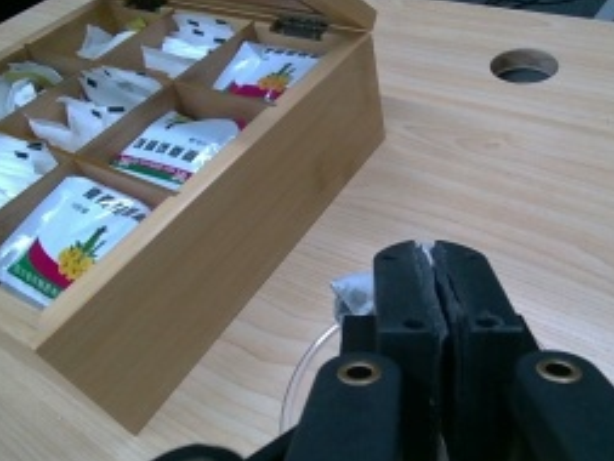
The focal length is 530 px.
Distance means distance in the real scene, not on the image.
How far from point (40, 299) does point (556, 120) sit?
1.004 feet

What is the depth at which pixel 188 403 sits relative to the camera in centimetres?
24.7

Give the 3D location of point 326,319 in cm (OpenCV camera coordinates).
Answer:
(1.1, 4.4, 26.2)

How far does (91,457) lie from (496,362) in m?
0.221

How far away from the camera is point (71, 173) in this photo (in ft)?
0.888

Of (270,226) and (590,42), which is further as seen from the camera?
(590,42)

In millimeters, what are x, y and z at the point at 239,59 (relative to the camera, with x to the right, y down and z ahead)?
(-39, -102, 328)

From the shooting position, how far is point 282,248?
0.293 metres

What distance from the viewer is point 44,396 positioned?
0.269 m

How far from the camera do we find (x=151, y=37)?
0.365 m

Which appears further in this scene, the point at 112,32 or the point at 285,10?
the point at 112,32

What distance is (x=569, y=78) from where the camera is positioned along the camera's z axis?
35.7 cm

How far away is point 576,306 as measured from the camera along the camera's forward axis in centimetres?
23.4

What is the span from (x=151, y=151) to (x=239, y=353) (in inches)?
4.25

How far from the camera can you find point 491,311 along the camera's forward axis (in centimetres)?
7.8

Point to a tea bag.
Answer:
(360, 294)

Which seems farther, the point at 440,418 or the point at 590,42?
the point at 590,42
